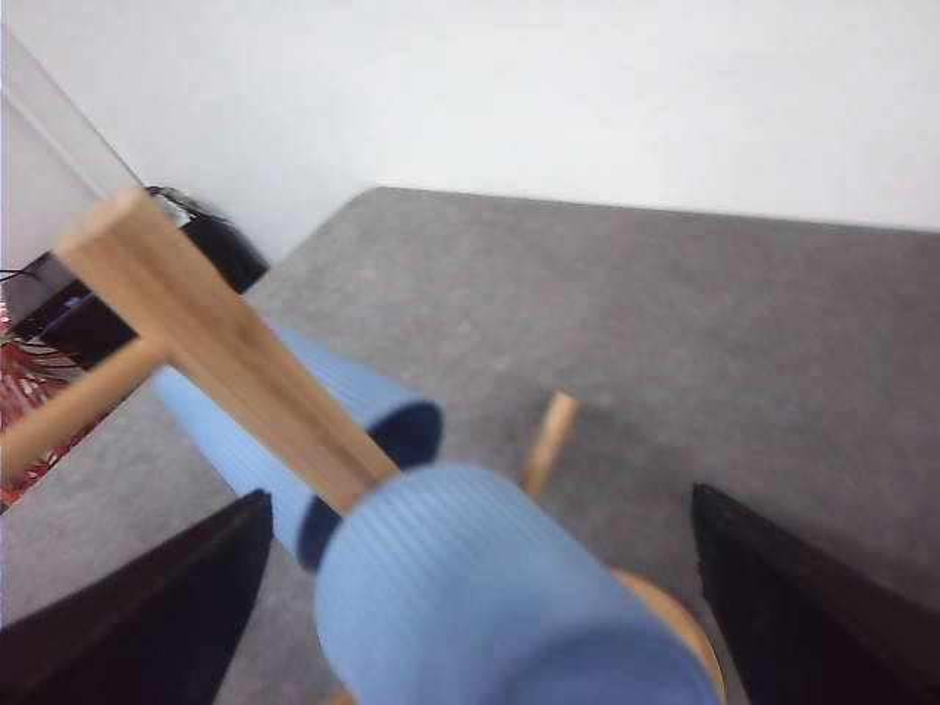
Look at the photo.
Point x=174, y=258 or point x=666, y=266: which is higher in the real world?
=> Point x=174, y=258
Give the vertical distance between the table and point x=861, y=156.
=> 61 millimetres
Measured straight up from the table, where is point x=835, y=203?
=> 18 millimetres
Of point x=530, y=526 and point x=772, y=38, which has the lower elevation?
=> Point x=772, y=38
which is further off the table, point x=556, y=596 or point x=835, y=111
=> Point x=556, y=596
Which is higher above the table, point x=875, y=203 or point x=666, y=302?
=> Point x=875, y=203
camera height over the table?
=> 371 millimetres
